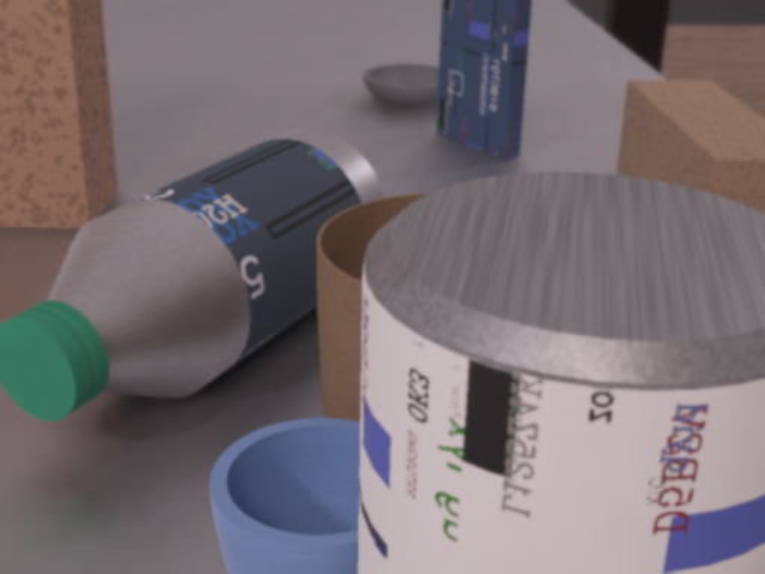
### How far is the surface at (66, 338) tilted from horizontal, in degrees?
43

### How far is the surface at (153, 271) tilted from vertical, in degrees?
44

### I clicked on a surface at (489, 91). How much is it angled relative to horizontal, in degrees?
90

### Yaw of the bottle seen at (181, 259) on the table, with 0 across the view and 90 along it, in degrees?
61

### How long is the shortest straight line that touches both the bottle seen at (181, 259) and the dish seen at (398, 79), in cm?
22.8

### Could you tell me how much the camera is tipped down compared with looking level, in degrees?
25

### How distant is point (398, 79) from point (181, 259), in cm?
38.8

